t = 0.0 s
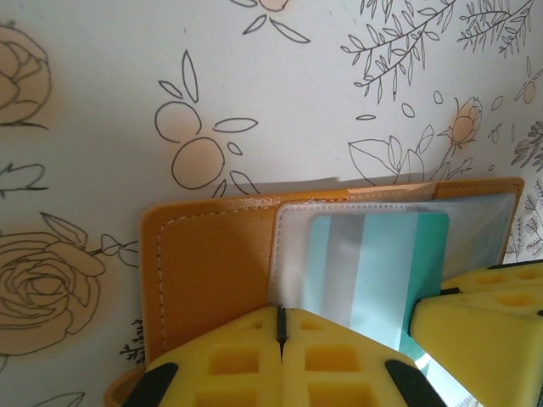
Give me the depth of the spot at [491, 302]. About 10.3 cm from the camera.
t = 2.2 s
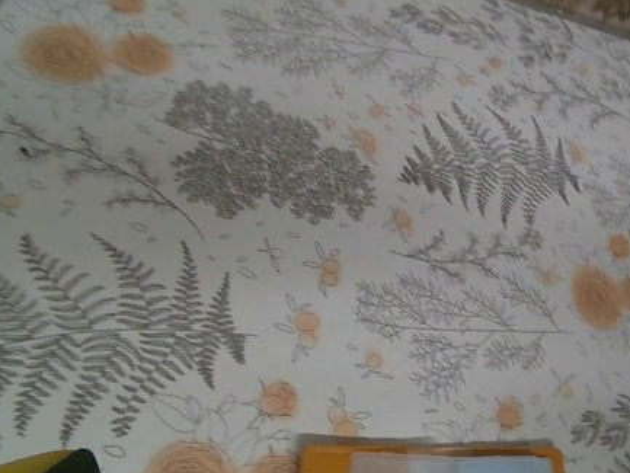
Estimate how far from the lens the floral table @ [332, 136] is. The depth is 36.5 cm.
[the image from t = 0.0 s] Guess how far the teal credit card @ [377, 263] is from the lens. 10.6 cm from the camera.
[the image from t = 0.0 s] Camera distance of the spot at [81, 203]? Around 6.5 cm.
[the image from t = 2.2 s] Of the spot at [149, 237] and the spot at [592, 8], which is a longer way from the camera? The spot at [592, 8] lies farther out.
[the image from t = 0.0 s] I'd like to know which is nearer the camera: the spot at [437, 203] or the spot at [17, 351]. The spot at [17, 351] is the nearer one.
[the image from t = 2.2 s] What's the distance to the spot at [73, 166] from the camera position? Its depth is about 30.3 cm.
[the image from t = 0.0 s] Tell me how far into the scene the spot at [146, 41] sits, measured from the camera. Around 6.4 cm.
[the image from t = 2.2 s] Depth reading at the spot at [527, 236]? I'd estimate 38.3 cm.
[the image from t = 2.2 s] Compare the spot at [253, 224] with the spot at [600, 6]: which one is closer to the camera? The nearer one is the spot at [253, 224].
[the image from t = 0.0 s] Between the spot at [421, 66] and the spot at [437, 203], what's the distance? It's about 4.8 cm.
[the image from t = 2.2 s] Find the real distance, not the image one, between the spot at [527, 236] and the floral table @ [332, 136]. roughly 15.1 cm
